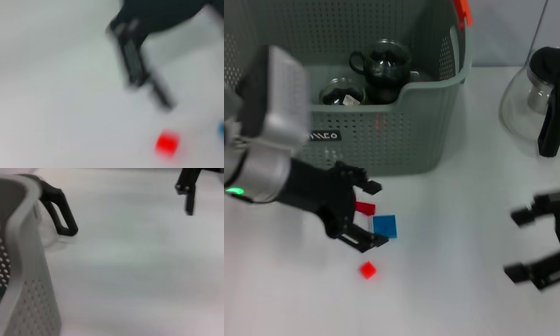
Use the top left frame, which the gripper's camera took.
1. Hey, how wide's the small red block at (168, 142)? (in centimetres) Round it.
About 2 cm.
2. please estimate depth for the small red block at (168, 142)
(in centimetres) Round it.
Estimated at 39 cm.
